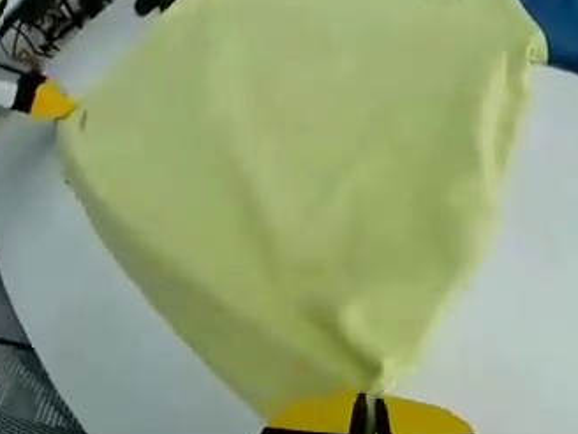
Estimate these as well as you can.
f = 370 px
What's the camera depth reading for point <429, 124>? Measure in inches.
6.5 inches
how far is it point <166, 96> to point <518, 0>
Measure in inches.
10.5 inches
How far does the camera sit from point <166, 96>? Measure in inches.
10.0 inches
Along the viewing direction, how far away is point <504, 376>? Measure in inches.
4.2 inches
For this photo, is point <111, 53> or point <518, 0> closer to the camera?
point <518, 0>
Calculate the distance from point <504, 376> to point <340, 32>. Measure in inches.
8.7 inches
Could you estimate how far point <340, 32> is from the camera? Measure in inches.
8.9 inches
